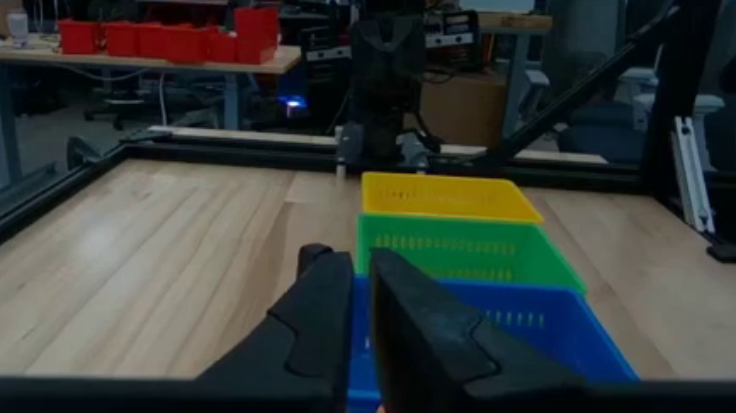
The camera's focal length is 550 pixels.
gripper pushed 17in where it points... still short of the blue basket near 543,313?

No

Horizontal and vertical move so the jaws point at the blue basket near 543,313?

5.5in right; 6.0in down

Quick one: lateral offset from the jaws to the green basket near 497,252?

5.7in right

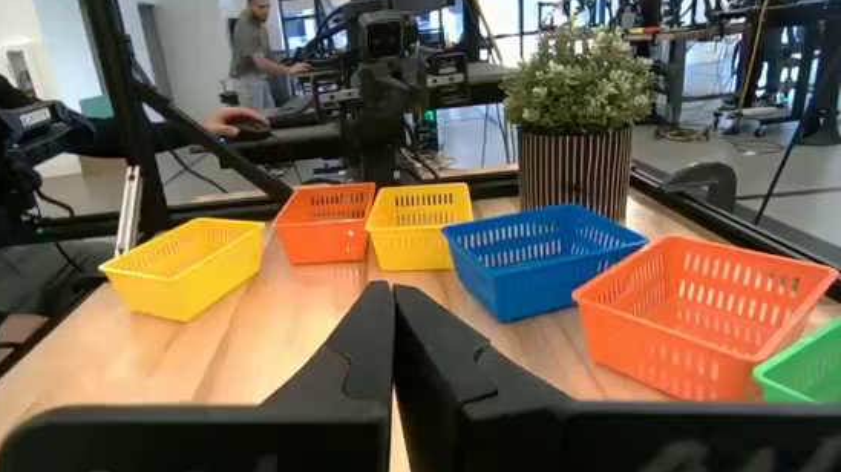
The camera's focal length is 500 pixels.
gripper pushed 2.9in where it points... still short of the green basket near 798,377?

Yes

Horizontal and vertical move so the jaws point at the green basket near 798,377?

9.6in right; 5.1in down

Quick one: lateral offset from the jaws to the orange basket near 699,305?

10.8in right

